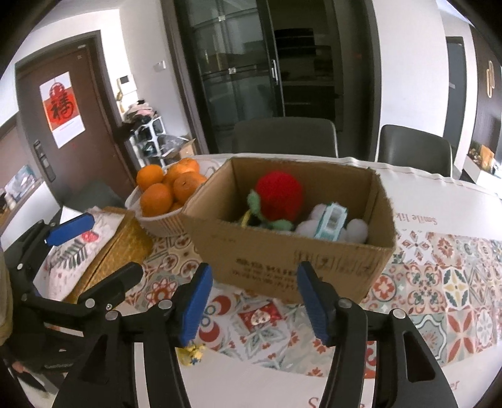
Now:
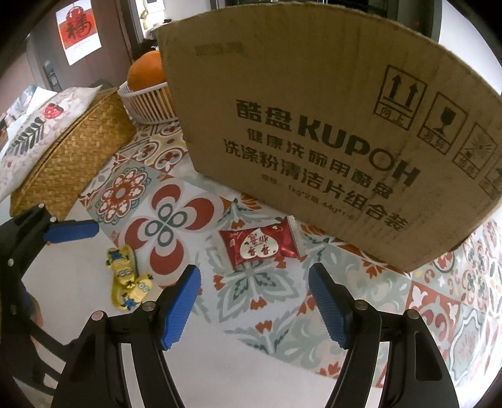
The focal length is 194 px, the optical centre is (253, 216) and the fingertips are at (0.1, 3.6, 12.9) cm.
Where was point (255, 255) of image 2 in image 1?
[259, 322]
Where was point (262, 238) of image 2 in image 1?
[261, 313]
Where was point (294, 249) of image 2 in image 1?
[279, 315]
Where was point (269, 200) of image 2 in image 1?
[260, 291]
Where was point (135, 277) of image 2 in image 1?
[195, 346]
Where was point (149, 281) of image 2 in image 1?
[204, 346]
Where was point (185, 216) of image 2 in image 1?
[214, 307]
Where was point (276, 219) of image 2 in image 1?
[267, 300]
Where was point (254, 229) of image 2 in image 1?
[256, 310]
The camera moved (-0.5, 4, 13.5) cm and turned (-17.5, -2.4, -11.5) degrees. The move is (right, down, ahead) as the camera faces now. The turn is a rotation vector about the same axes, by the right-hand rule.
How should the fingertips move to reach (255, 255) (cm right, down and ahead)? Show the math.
Match in image 1: (259, 322)
Lens distortion: too large to triangulate
Depth ≈ 13.6 cm
Right of the camera = (x - centre x) × depth / focal length = (255 - 253) × 13.6 / 194 = 0.1 cm
Down from the camera = (y - centre y) × depth / focal length = (255 - 216) × 13.6 / 194 = 2.7 cm
Offset = (right, down, depth) - fingertips = (0.1, 2.7, 13.6) - (0.1, 3.6, 12.9) = (0.0, -0.9, 0.7) cm
Between the fingers? maybe
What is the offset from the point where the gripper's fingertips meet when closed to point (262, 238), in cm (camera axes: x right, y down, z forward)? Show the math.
Match in image 1: (261, 313)
Lens distortion: too large to triangulate
Depth ≈ 13.7 cm
Right of the camera = (x - centre x) × depth / focal length = (262 - 253) × 13.7 / 194 = 0.6 cm
Down from the camera = (y - centre y) × depth / focal length = (238 - 216) × 13.7 / 194 = 1.6 cm
Offset = (right, down, depth) - fingertips = (0.6, 1.6, 13.7) - (0.1, 3.6, 12.9) = (0.5, -2.0, 0.8) cm
Between the fingers? maybe
